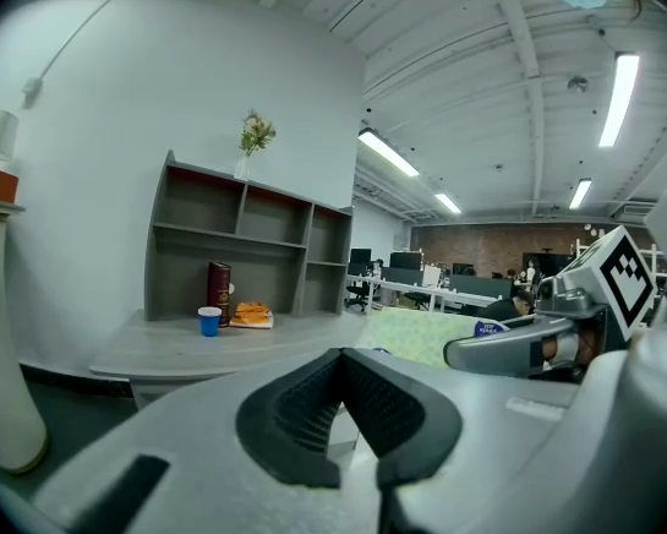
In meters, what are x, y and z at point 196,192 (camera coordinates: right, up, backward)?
(-0.568, 0.304, -0.631)

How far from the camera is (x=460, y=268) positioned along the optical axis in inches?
125.41

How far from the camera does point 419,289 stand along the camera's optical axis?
2.192 metres

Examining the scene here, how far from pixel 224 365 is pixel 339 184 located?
104.4 centimetres

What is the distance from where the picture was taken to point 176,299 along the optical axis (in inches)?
24.22

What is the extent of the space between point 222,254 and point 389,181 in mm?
3500

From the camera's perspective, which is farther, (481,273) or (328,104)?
(481,273)

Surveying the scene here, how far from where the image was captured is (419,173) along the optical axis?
7.500 feet

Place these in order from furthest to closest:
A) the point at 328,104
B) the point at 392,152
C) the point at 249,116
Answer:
the point at 392,152
the point at 328,104
the point at 249,116

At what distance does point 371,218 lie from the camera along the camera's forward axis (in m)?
3.982

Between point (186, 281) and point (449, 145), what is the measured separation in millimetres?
3155

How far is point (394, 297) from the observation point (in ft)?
10.636

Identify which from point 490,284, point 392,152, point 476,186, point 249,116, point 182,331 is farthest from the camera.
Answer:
point 476,186

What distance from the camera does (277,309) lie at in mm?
891

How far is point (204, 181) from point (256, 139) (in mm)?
273

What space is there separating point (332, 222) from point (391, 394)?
102.5 centimetres

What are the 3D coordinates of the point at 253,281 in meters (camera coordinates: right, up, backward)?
(-0.367, -0.066, -0.814)

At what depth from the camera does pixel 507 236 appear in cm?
308.5

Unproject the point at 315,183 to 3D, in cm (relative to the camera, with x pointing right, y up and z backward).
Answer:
(-10.1, 46.1, -95.7)

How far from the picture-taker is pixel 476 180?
8.500ft

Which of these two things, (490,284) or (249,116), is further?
(490,284)

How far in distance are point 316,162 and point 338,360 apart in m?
1.067

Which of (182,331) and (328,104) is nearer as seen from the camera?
(182,331)
